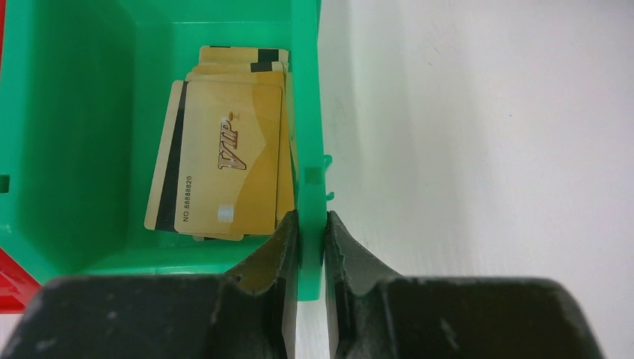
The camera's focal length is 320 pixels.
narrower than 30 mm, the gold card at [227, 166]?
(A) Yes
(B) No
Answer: (B)
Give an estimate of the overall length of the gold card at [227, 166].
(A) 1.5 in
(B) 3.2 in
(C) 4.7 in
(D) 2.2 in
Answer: (B)
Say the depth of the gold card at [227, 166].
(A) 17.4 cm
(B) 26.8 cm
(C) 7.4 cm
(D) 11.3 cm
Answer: (A)
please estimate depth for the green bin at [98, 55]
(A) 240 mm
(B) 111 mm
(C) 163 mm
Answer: (C)
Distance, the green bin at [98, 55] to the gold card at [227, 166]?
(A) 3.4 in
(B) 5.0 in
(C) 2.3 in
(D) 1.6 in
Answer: (A)
